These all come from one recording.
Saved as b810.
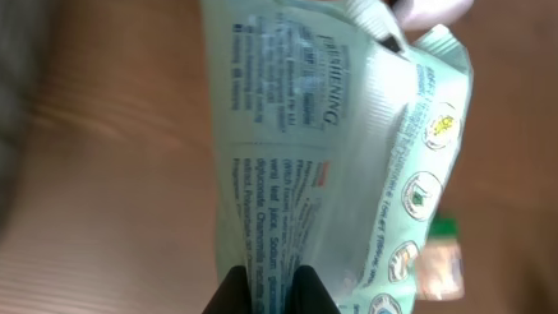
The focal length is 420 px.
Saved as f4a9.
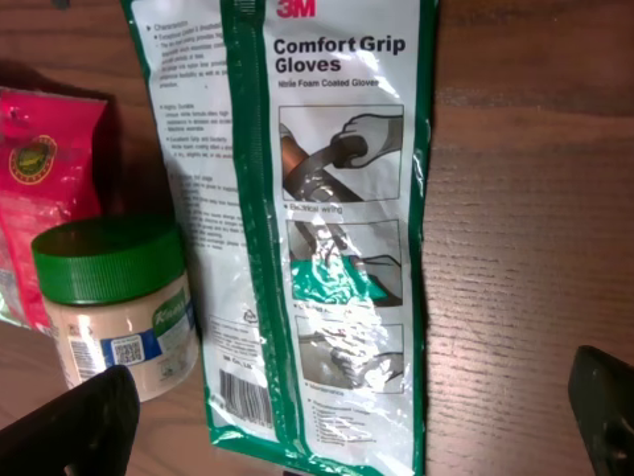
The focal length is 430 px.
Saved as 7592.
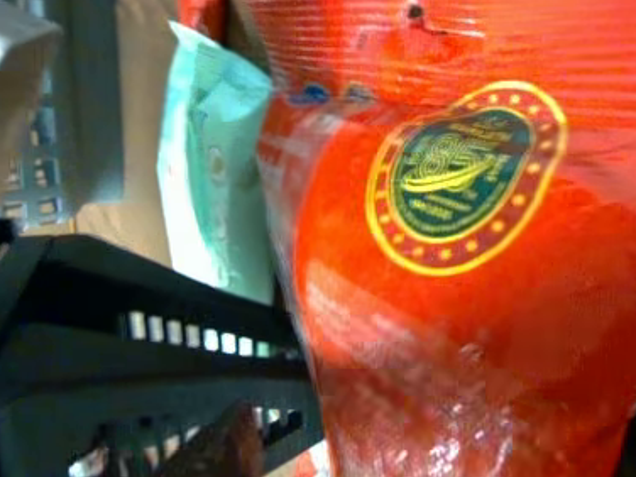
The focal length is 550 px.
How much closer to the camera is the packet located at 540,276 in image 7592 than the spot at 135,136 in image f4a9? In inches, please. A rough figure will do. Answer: 7 inches
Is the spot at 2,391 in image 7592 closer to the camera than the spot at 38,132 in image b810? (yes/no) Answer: Yes
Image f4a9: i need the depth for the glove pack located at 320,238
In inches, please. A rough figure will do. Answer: 7 inches
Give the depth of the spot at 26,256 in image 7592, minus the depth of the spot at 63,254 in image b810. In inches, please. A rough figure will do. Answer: -9 inches
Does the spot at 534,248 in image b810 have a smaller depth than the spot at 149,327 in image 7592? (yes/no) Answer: No
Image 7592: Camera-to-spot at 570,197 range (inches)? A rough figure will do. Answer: 3 inches
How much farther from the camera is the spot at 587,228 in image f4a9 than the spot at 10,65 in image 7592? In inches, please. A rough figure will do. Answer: 2 inches
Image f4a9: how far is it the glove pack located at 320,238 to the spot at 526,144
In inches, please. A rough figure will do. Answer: 4 inches
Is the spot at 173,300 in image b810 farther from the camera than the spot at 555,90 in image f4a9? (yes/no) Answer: Yes
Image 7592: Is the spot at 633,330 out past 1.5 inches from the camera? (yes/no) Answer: Yes
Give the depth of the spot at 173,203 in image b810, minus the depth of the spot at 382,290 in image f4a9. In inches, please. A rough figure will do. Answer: 9 inches
